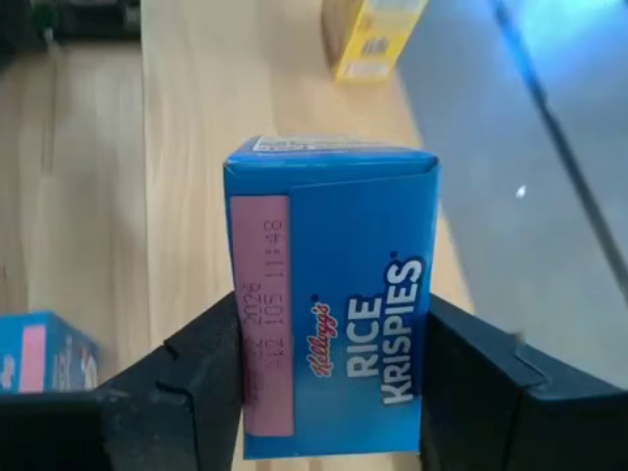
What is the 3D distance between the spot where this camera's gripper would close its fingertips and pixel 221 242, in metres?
0.16

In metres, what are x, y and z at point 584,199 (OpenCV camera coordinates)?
(1.018, -0.136, 1.642)

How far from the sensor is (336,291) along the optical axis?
0.08 m

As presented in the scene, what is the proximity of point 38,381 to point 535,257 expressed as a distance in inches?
61.26

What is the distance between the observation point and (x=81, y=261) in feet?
1.23

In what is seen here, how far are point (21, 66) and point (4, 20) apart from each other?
0.26 metres

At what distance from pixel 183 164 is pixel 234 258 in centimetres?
20.7

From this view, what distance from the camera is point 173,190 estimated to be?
26.1 centimetres

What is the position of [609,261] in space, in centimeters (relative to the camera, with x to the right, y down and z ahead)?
(105.2, 9.1, 155.6)

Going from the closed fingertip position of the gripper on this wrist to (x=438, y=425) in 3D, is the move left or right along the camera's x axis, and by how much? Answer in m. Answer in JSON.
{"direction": "right", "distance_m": 0.020}

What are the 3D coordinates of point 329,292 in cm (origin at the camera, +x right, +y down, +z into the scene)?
(0.3, 1.1, 8.4)

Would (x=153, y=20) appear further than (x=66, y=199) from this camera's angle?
No

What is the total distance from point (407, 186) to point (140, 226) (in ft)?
1.21

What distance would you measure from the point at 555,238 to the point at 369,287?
1.68 meters

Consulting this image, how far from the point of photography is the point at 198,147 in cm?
27.7

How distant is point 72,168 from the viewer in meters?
0.41

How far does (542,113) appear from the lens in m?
1.77

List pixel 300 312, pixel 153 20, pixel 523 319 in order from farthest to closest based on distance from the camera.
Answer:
1. pixel 523 319
2. pixel 153 20
3. pixel 300 312

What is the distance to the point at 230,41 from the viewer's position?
0.32 m

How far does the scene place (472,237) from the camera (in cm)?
146.2

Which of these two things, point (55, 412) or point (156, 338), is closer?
point (55, 412)

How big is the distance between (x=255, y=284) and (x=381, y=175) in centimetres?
3.2

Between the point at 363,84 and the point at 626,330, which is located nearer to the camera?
the point at 363,84

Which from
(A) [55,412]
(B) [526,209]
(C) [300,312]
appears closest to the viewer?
(A) [55,412]

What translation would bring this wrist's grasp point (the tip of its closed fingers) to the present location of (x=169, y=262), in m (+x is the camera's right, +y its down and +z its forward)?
(-0.089, -0.003, 0.133)

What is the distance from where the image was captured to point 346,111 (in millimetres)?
317

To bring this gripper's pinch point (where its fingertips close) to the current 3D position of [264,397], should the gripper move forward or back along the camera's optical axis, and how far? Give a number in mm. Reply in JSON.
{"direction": "back", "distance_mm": 19}
